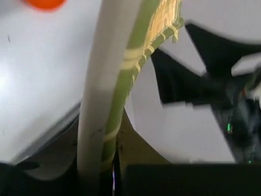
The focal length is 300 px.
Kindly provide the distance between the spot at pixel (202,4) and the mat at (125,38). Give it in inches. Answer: Close to 25.4 inches.
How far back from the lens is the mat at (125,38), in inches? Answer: 2.6 inches from the camera.
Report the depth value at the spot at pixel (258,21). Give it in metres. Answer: I'd estimate 0.623 metres.
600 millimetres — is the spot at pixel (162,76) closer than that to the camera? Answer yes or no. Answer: Yes.
